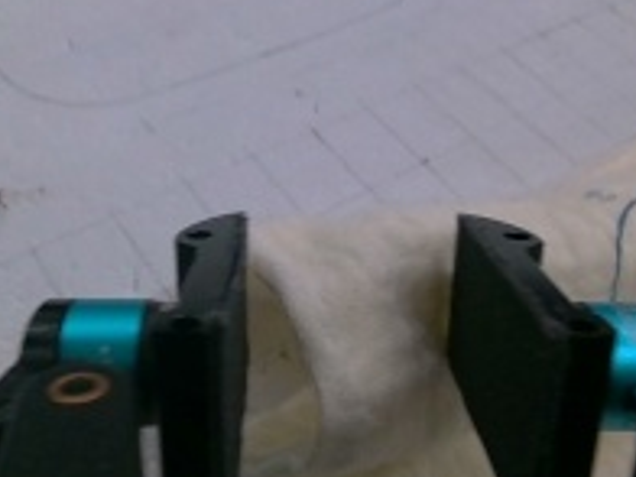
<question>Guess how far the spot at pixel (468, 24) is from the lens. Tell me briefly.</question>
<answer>Estimated at 23.4 centimetres.</answer>
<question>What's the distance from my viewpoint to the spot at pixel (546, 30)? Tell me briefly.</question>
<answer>24.0 centimetres from the camera.</answer>
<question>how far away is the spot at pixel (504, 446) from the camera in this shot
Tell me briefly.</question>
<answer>Close to 8.6 centimetres.</answer>
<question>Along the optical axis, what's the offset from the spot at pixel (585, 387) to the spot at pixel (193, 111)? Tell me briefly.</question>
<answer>11.1 centimetres farther.</answer>
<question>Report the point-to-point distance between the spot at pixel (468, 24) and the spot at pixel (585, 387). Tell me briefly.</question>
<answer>18.2 centimetres</answer>
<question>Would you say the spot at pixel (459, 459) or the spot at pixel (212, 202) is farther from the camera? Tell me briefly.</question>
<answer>That would be the spot at pixel (212, 202).</answer>
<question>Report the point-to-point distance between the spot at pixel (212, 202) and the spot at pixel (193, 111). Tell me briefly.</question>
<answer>Straight line: 3.1 centimetres.</answer>
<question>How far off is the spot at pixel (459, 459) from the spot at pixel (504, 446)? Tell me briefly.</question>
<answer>5.0 centimetres</answer>
